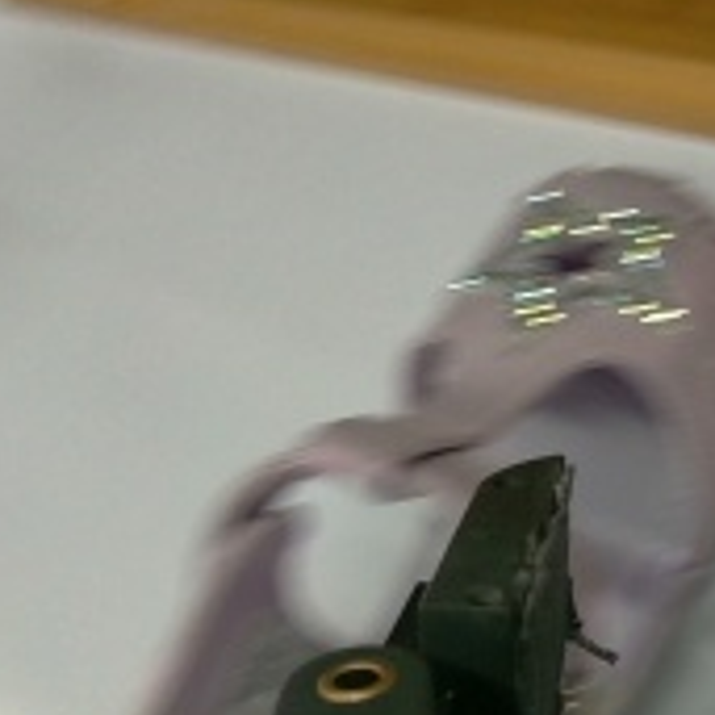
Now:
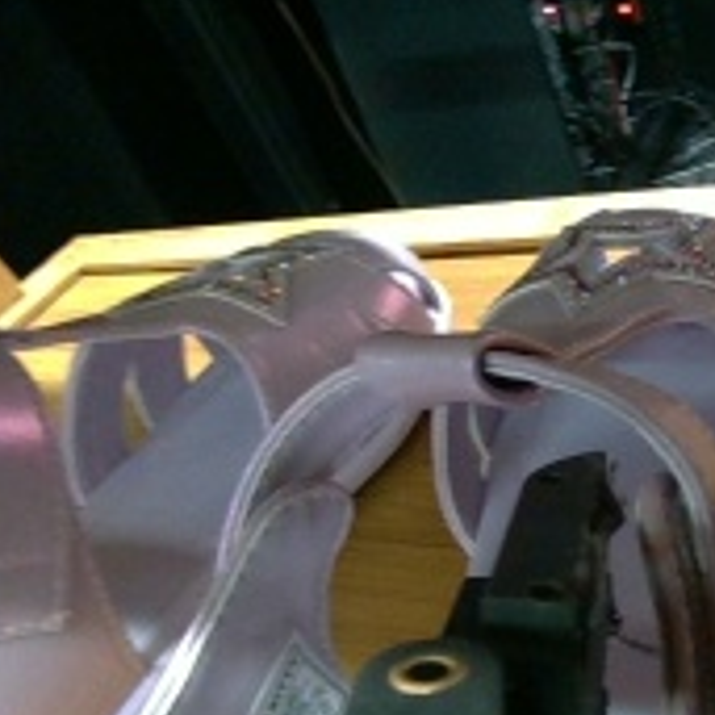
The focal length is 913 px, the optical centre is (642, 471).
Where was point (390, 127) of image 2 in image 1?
out of view
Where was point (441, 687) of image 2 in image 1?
on the gripper
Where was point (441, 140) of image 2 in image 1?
out of view
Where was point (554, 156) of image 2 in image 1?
out of view
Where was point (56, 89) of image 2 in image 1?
out of view
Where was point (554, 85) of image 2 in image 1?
out of view
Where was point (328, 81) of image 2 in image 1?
out of view
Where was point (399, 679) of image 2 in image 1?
on the gripper
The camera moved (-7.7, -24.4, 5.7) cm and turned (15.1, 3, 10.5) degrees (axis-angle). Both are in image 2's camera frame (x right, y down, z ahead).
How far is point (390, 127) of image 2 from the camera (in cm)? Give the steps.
Same point in image 1: out of view, so can't triangulate
Depth by eye ≈ 157.4 cm
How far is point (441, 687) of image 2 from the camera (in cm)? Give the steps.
Same point in image 1: it moves with the camera, so can't triangulate
Depth by eye ≈ 6.7 cm
